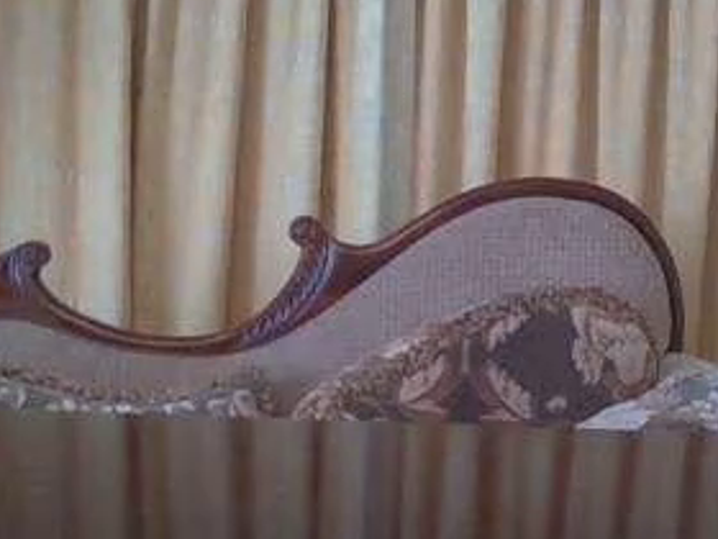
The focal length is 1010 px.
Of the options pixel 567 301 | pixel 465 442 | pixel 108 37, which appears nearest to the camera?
pixel 465 442

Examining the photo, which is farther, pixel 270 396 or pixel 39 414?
pixel 270 396

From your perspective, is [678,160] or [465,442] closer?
[465,442]

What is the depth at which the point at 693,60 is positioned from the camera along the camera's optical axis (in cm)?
264.3

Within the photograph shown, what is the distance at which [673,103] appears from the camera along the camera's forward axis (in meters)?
2.658

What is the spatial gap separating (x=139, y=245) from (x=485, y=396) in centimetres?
119.1

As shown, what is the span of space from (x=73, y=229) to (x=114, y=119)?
0.305m

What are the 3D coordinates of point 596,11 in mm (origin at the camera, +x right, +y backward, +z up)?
(632, -2664, 683)

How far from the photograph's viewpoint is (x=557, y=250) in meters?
2.075

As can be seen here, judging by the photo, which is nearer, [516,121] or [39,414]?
[39,414]

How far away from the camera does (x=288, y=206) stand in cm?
265.1

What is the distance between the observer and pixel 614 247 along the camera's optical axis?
82.20 inches

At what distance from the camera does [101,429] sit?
87.6 cm

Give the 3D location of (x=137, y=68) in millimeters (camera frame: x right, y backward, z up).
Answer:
(-550, -2646, 503)

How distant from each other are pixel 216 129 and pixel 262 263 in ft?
1.177

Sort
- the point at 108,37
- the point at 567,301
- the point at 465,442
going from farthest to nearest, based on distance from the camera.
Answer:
the point at 108,37 → the point at 567,301 → the point at 465,442

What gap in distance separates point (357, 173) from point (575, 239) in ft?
2.389

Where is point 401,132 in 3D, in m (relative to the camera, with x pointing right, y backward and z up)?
(0.115, -2.641, 0.353)

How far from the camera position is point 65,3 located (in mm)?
2654

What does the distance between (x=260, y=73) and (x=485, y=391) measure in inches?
46.84

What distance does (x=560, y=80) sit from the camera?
8.763 feet

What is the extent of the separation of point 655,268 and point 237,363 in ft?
2.967

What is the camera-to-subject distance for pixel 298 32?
263.6 centimetres
